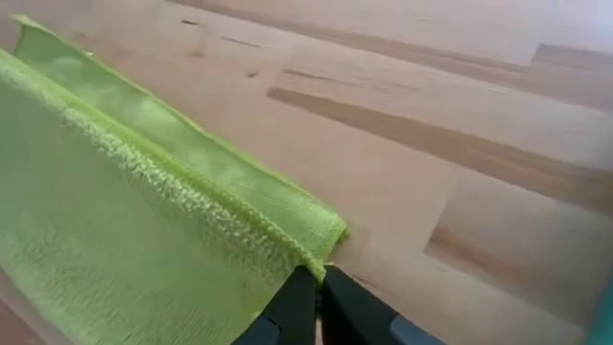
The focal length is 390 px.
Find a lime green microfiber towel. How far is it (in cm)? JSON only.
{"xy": [150, 235], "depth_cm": 20.2}
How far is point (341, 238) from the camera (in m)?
0.180
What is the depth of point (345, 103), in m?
0.204
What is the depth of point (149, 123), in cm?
23.6
